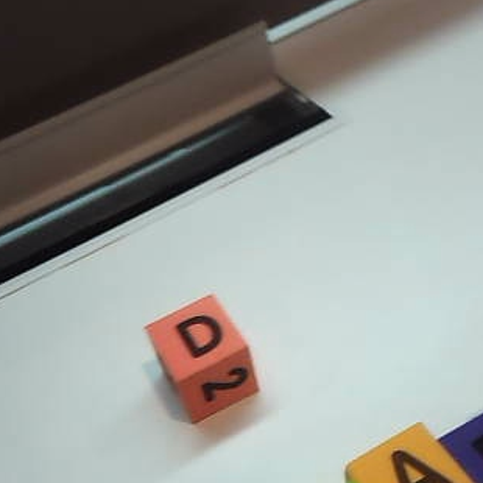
- the orange block at (201, 348) span across (m): 0.05
- camera range to the orange block at (201, 348) (m): 0.43
